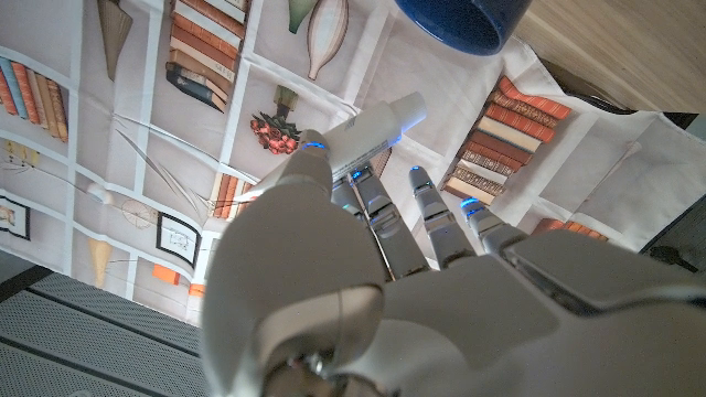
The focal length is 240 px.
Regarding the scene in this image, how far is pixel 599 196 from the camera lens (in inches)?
17.83

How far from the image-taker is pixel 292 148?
48.2cm

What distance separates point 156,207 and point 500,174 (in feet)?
2.390

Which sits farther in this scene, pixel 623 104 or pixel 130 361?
pixel 130 361

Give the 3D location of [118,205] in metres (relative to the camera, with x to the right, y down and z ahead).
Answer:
(-0.530, -0.011, 0.550)

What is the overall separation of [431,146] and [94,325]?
159.6 cm

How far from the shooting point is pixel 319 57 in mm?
418

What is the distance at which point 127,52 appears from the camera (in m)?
0.435

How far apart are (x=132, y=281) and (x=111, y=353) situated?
770mm

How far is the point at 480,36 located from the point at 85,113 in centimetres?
70.4

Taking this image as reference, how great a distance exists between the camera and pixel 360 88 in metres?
0.442

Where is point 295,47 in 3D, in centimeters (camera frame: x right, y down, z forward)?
(-10.0, -25.5, 41.5)

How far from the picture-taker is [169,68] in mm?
444

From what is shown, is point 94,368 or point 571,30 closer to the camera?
point 571,30

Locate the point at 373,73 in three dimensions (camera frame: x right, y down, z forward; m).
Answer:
(0.034, -0.224, 0.432)

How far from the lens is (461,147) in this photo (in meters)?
0.432

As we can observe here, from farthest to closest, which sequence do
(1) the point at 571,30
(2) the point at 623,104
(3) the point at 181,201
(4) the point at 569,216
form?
1. (3) the point at 181,201
2. (4) the point at 569,216
3. (2) the point at 623,104
4. (1) the point at 571,30

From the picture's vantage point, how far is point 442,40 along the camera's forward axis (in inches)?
7.45

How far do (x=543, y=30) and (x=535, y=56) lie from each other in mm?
66

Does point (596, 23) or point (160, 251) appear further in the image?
point (160, 251)

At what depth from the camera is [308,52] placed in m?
0.416

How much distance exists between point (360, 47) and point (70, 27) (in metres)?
0.524

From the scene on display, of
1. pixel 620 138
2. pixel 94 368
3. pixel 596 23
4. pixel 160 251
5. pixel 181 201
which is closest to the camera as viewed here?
pixel 596 23
